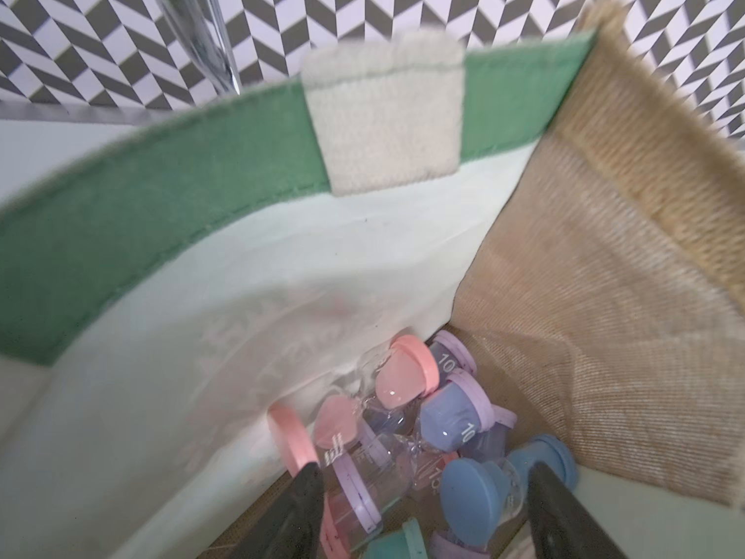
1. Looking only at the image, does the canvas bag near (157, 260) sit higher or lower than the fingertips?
Higher.
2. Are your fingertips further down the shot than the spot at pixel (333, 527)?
No.
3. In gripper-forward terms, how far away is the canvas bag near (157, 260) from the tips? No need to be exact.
About 5 millimeters.
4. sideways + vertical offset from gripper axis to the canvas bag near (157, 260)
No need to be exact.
Left: 54 millimeters, up: 58 millimeters.
